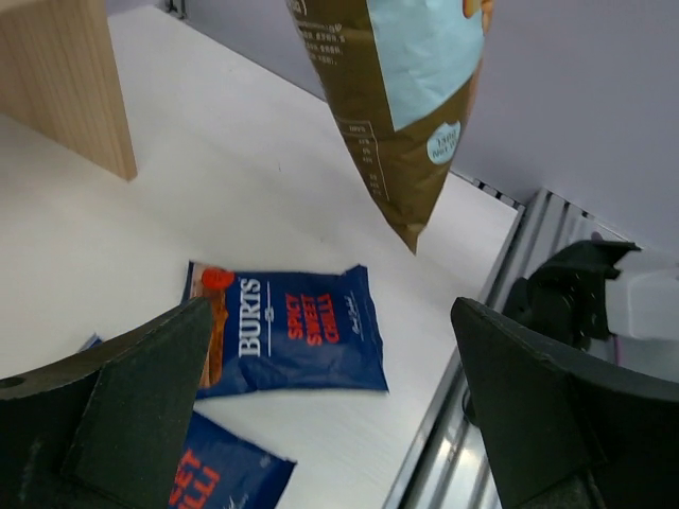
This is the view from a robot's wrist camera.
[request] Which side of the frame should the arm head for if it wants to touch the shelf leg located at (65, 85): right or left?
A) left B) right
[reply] A)
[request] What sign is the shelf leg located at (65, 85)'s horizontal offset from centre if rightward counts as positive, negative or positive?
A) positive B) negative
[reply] B)
